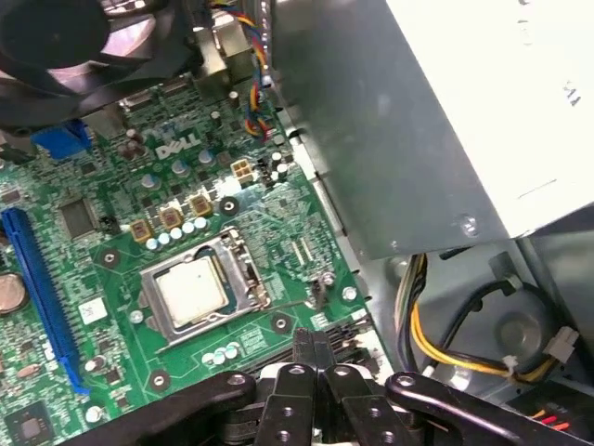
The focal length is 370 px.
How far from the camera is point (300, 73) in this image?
180mm

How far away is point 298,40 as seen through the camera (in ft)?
0.523

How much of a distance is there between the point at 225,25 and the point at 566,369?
0.286 meters

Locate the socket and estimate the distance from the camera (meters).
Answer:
[243, 275], 0.212 meters

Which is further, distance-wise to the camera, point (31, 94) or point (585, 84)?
point (31, 94)

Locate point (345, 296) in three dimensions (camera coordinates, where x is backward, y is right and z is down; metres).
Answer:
(-0.217, 0.030, 0.039)

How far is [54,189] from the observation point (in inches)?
8.58

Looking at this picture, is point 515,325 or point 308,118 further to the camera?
point 515,325

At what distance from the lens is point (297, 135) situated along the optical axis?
24.0cm

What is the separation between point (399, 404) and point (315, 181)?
15.5 centimetres

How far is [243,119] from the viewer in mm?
228

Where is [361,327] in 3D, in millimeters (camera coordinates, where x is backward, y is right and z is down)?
(-207, 37, 55)

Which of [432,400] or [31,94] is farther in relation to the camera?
[31,94]

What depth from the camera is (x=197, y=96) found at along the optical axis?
0.751 feet

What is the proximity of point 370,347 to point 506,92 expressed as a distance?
6.08 inches

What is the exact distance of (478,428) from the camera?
85mm

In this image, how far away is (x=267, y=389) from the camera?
0.107 metres

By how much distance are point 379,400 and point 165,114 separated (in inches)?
8.01
